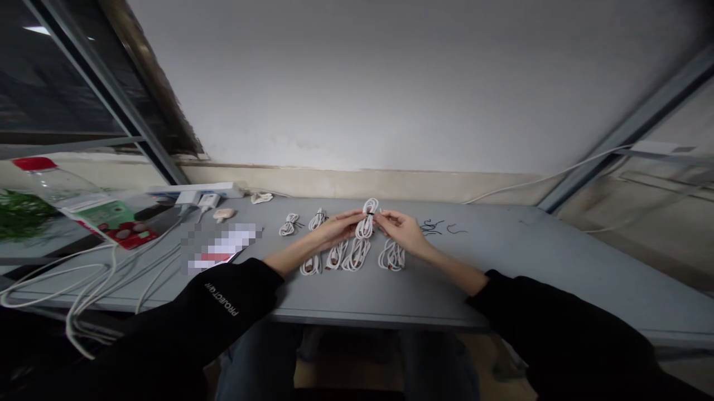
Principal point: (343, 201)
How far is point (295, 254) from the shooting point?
0.924 feet

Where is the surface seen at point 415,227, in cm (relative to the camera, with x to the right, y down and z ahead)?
(12.2, 5.9, 29.8)

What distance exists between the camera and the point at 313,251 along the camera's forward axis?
30.4 centimetres

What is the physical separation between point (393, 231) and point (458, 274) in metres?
0.12

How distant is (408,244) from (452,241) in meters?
0.16

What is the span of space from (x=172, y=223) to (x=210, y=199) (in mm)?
114

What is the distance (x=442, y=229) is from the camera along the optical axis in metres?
0.43

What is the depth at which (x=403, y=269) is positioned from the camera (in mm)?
324

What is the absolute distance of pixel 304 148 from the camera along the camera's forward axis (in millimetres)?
482

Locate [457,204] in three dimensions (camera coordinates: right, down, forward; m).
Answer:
(0.364, 0.015, 0.558)

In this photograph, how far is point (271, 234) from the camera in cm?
41.2

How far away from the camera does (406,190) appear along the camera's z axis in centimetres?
54.4

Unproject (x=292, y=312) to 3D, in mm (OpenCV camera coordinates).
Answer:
(-73, 215, 256)

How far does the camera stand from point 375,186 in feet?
1.76

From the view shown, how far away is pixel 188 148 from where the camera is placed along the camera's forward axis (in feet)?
1.66

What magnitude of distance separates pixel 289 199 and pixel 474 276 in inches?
19.69
